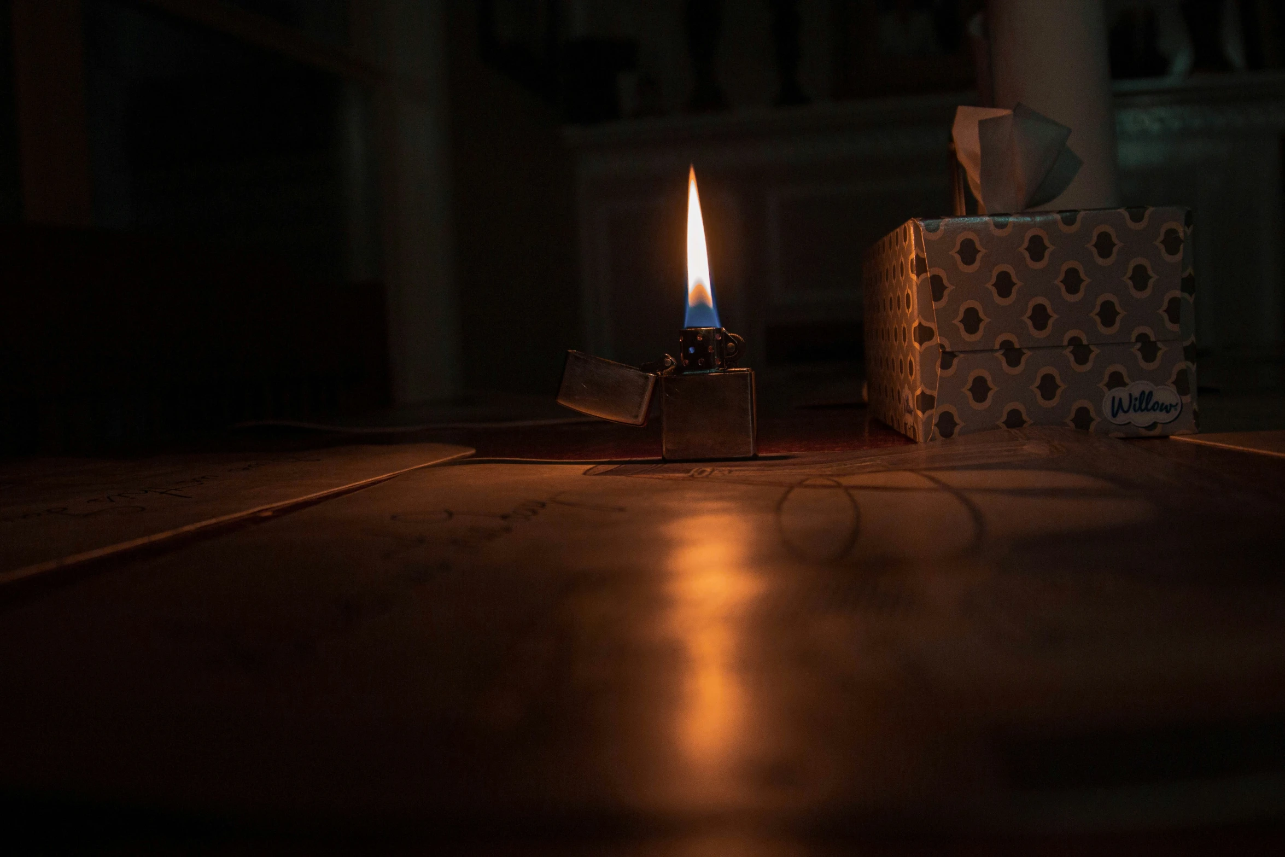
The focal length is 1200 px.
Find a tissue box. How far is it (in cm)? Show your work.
Position in the image: (1033, 322)
Endpoints: (866, 330), (1192, 318)
Size in the image = √((1192 - 866)² + (330 - 318)²) = 326 px
Physical size ≈ 14.2 cm
Distance = focal length · physical size / size in the image = 1200 · 14.2 / 326 = 52.3 cm
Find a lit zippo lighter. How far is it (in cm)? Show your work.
Position in the image: (684, 380)
Endpoints: (666, 458), (694, 172)
Size in the image = √((694 - 666)² + (458 - 172)²) = 287 px
Physical size ≈ 11.6 cm
Distance = focal length · physical size / size in the image = 1200 · 11.6 / 287 = 48.5 cm
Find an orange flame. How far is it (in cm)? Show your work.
Position in the image: (698, 265)
Endpoints: (690, 167), (703, 326)
Size in the image = √((703 - 690)² + (326 - 167)²) = 160 px
Physical size ≈ 6.5 cm
Distance = focal length · physical size / size in the image = 1200 · 6.5 / 160 = 48.8 cm
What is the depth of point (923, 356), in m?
0.525
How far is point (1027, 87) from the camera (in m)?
0.695
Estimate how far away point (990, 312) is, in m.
0.523
